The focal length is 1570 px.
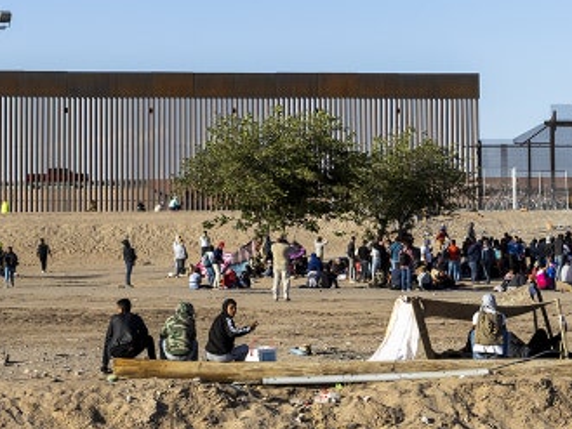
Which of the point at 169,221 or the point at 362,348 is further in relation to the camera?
the point at 169,221

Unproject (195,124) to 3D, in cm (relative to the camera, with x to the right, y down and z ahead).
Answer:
(-341, -341, 5944)

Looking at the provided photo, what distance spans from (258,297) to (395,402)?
1287 cm

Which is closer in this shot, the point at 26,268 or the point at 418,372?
the point at 418,372

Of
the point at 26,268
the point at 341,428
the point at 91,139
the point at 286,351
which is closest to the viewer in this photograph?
the point at 341,428

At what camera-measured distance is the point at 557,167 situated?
5635 cm

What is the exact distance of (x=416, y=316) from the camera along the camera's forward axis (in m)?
19.1

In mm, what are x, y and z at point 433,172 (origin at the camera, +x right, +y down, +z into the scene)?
(4266, -1204, 45353)

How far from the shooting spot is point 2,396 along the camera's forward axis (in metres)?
18.2

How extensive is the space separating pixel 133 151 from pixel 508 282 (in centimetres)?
2767

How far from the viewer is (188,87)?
195 feet

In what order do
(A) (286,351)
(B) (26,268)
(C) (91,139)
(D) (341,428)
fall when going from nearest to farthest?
1. (D) (341,428)
2. (A) (286,351)
3. (B) (26,268)
4. (C) (91,139)

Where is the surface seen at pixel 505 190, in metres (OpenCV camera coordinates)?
(7.73, -0.86, 55.39)

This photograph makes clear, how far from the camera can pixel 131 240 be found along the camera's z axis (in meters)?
50.5

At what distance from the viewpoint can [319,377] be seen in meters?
18.8

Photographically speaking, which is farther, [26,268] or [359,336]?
[26,268]

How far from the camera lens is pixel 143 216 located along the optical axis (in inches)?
2138

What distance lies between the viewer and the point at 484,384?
1865cm

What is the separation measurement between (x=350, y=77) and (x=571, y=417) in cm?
4203

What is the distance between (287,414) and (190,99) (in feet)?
137

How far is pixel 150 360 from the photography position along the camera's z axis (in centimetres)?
1873

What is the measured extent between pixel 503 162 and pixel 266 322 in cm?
3175

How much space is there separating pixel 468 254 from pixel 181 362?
19038 millimetres
